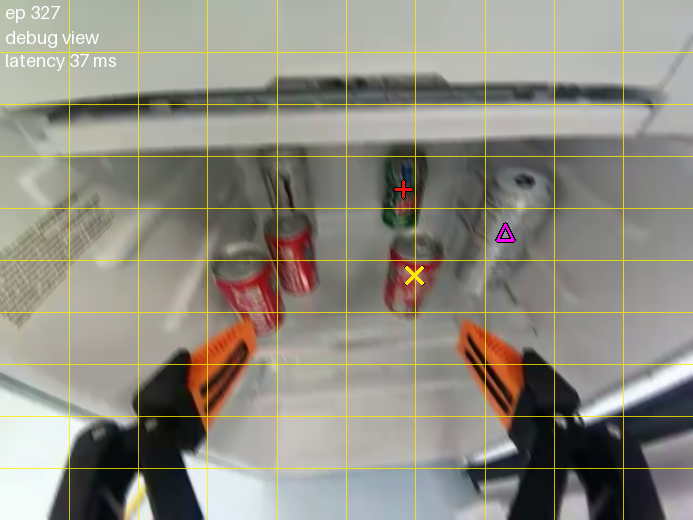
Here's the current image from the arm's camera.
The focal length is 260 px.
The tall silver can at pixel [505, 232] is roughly 6.4 cm across.
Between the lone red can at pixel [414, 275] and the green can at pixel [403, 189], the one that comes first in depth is the lone red can.
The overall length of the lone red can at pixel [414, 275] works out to 10.9 cm.
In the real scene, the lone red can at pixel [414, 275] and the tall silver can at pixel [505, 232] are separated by 11.0 cm, point to point.
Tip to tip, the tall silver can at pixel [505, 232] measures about 15.9 cm.
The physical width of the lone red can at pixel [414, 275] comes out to 5.2 cm.
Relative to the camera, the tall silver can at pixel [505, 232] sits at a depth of 27.9 cm.
